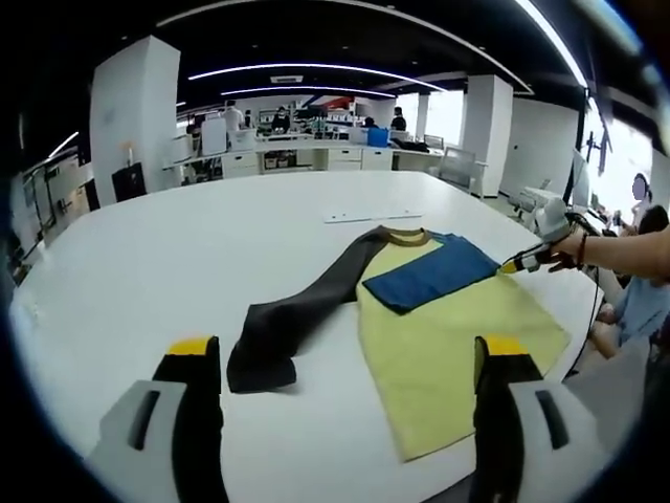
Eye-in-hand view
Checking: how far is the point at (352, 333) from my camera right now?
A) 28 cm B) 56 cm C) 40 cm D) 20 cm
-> A
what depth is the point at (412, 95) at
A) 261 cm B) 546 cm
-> B
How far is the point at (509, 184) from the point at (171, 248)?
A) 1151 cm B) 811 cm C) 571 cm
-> C
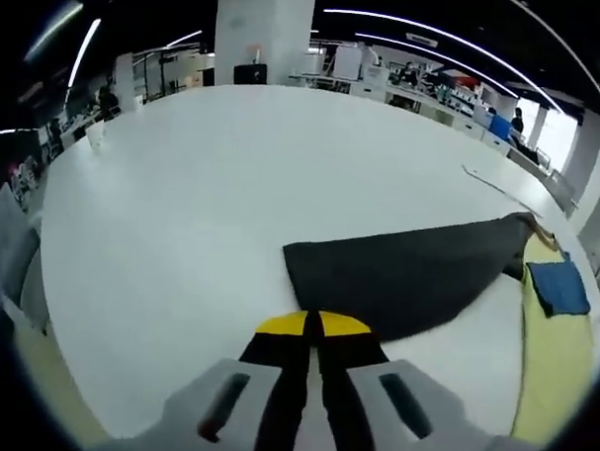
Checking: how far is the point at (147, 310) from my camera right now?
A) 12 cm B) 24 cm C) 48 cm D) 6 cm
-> A
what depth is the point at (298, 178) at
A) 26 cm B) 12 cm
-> A
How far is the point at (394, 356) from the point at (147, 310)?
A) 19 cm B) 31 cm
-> A
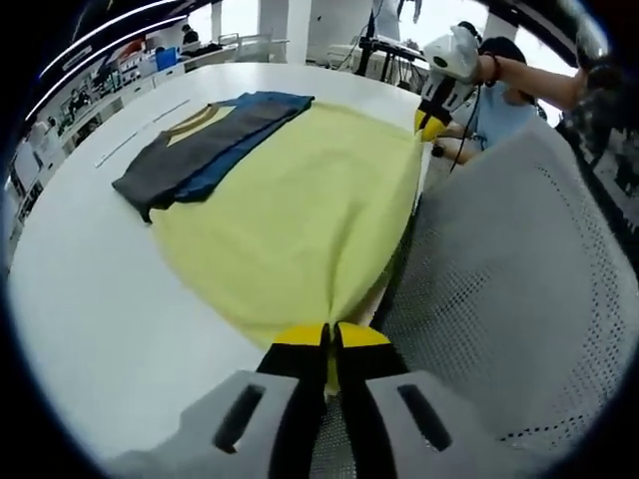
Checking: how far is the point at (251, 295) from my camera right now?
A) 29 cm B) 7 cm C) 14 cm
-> C
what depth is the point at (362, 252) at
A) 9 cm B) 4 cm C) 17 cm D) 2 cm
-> C
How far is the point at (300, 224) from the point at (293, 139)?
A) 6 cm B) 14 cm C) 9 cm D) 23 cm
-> B
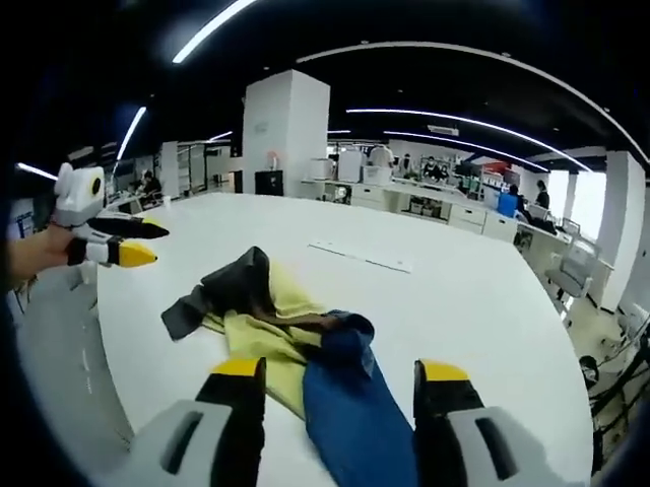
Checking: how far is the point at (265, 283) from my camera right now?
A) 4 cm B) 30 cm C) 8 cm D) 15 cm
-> B
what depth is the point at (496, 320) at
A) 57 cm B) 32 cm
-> B
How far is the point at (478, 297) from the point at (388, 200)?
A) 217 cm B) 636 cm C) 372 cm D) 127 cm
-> A
